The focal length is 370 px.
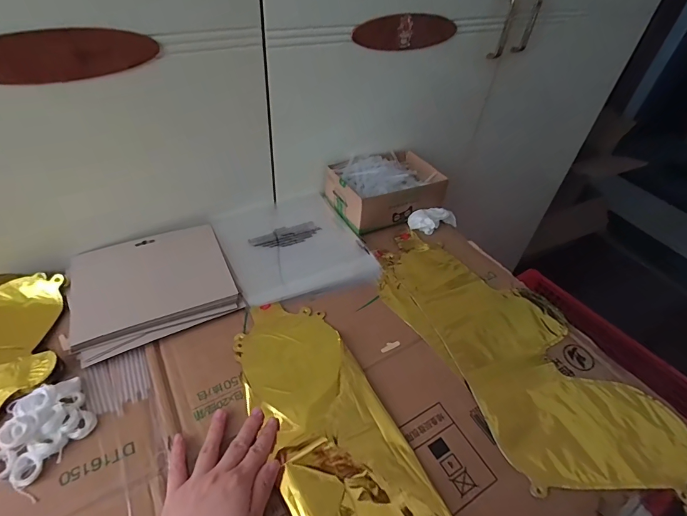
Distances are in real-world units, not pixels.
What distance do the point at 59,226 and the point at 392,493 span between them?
60.6 centimetres

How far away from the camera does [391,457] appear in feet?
1.263

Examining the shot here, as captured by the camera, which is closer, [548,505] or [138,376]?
[548,505]

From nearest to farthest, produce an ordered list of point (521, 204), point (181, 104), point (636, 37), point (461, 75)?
1. point (181, 104)
2. point (461, 75)
3. point (636, 37)
4. point (521, 204)

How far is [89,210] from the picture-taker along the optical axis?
0.612 m

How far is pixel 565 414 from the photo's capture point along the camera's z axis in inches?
17.58

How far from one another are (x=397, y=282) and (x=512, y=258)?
0.838 meters

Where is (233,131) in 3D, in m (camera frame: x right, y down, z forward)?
(-0.205, -0.236, 0.696)

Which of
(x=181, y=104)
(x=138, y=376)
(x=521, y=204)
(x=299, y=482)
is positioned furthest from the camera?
(x=521, y=204)

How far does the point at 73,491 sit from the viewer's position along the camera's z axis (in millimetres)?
347

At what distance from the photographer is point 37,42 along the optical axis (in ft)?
1.241

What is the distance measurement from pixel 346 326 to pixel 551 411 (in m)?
0.265

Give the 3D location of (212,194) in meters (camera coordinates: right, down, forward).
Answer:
(-0.248, -0.120, 0.709)

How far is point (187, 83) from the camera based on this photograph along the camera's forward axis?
25.01 inches

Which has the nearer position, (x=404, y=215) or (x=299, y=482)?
(x=299, y=482)

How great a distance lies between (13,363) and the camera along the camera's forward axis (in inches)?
16.46

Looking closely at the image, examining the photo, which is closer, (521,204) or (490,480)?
(490,480)

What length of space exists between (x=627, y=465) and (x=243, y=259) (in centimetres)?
64.5

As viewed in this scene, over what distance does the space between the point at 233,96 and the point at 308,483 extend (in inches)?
24.06

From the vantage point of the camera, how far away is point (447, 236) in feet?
2.122

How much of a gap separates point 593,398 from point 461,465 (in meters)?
0.200

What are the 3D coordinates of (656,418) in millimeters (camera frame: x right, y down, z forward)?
(370, 190, 447)

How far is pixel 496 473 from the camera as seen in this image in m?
0.389
